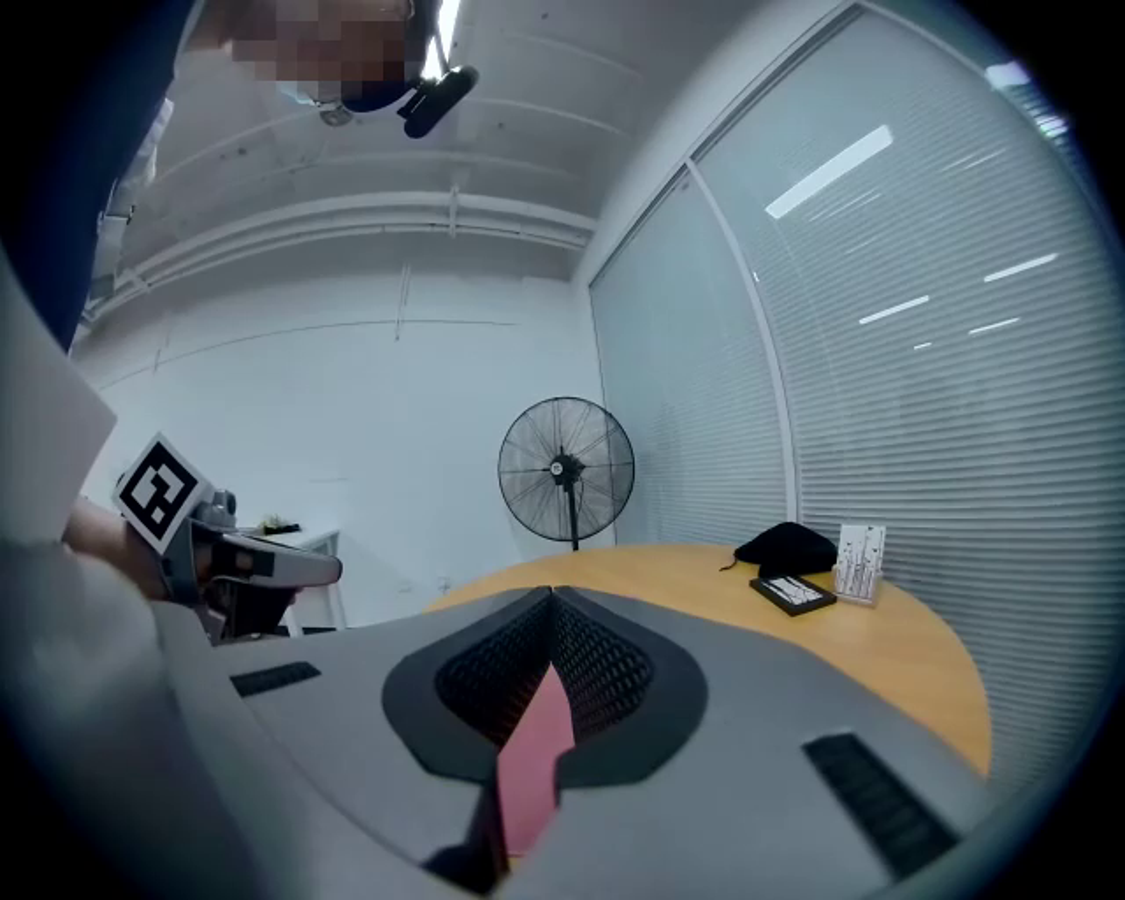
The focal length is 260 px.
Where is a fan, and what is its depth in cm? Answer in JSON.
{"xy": [565, 466], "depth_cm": 137.3}
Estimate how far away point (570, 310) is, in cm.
191.5
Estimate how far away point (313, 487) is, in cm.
124.0
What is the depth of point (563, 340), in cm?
185.9
